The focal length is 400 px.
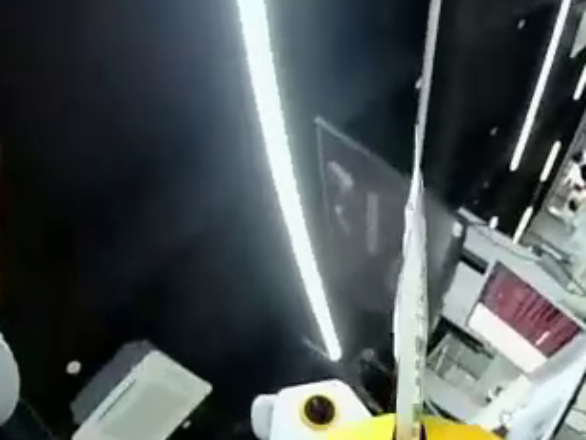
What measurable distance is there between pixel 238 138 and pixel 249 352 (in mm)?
2096

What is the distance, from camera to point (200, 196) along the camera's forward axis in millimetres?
2504

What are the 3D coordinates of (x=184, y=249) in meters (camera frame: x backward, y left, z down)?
(-2.630, 0.731, 0.189)

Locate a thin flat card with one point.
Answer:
(416, 230)

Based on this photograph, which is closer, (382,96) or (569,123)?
(382,96)

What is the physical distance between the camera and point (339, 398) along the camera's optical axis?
0.863ft

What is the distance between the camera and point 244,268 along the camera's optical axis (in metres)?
3.075

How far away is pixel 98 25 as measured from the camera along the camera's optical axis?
1605 mm

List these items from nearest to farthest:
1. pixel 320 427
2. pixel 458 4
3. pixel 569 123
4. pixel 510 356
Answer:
pixel 320 427
pixel 510 356
pixel 458 4
pixel 569 123

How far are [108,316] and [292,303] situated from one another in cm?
177.7

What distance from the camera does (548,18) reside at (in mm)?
3660

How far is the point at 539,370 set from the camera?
77.0 cm

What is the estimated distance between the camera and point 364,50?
2686 mm

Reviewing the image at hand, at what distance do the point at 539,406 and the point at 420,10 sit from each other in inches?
116.30

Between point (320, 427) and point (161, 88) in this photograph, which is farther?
point (161, 88)

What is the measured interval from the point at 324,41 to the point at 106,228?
5.756 feet

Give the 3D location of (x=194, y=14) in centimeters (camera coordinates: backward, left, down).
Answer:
(-185.9, 57.3, -103.2)

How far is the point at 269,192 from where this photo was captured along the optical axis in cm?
286.2
